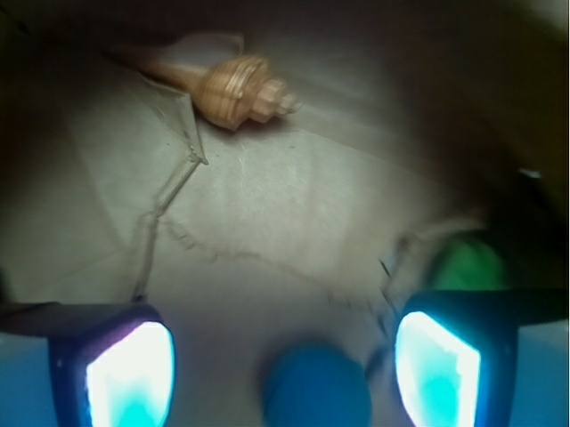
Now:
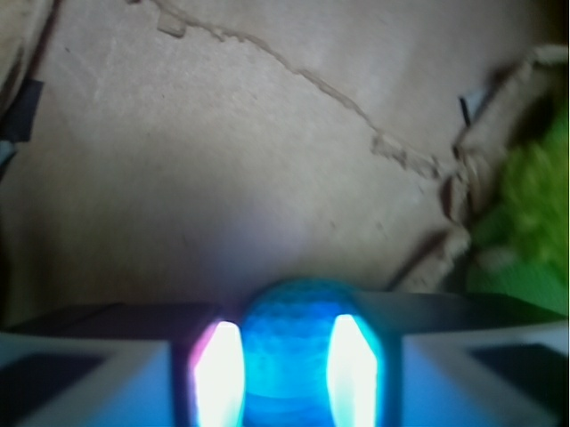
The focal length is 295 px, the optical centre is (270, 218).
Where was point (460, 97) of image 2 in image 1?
[381, 262]
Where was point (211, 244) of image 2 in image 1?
[237, 369]
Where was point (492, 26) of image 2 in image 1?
[399, 212]
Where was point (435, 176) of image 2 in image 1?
[372, 314]
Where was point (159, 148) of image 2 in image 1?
[206, 319]
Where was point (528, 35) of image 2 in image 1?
[428, 209]
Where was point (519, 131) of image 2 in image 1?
[426, 277]
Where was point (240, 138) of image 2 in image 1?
[249, 308]
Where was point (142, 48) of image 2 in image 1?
[194, 270]
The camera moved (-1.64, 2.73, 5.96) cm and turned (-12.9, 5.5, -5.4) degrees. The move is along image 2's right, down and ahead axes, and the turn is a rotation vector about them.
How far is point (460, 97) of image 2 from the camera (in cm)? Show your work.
Same point in image 1: (381, 262)
Lens distortion: too large to triangulate
Depth ≈ 7.8 cm
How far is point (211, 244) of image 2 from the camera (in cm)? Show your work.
Same point in image 1: (237, 369)
Lens distortion: small
Without the rotation = (237, 369) rotated by (12.9, -5.5, 5.4) degrees = (202, 290)
Shift in y = 290 - 244 = 46 px
Pixels from centre = 290 - 218 = 72 px
Depth = (focal length × move down - pixels from centre × move ahead) / shift = (295 × 2.73 - 72 × 5.96) / 46 = (805.35 - 429.12) / 46 = 376.23 / 46 = 8.2 cm
